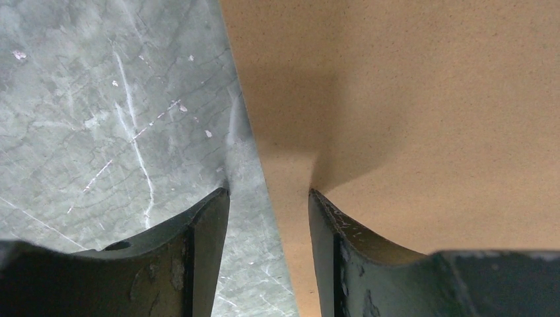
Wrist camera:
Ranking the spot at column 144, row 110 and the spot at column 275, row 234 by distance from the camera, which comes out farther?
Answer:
The spot at column 275, row 234.
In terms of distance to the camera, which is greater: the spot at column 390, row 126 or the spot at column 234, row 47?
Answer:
The spot at column 390, row 126.
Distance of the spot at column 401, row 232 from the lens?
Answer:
0.179 meters.
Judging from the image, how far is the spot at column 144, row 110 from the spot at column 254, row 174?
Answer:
0.059 meters.
